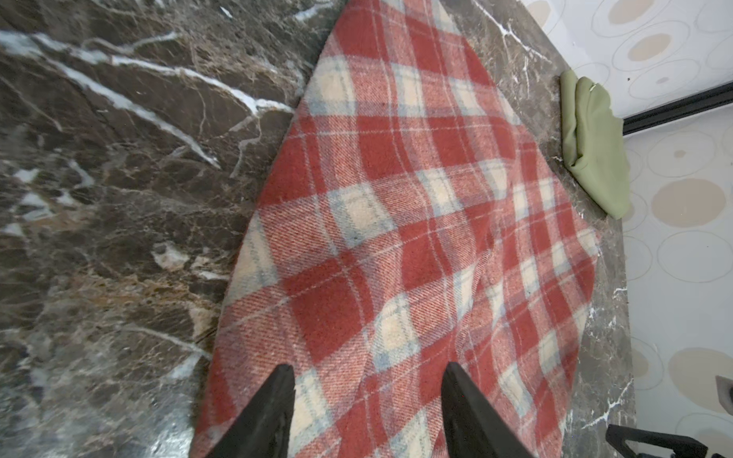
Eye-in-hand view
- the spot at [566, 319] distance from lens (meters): 0.369
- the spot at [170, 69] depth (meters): 0.154
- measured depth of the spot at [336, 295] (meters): 0.170
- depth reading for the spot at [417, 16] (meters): 0.257
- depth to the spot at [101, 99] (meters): 0.136
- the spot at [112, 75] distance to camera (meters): 0.139
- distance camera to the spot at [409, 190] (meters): 0.222
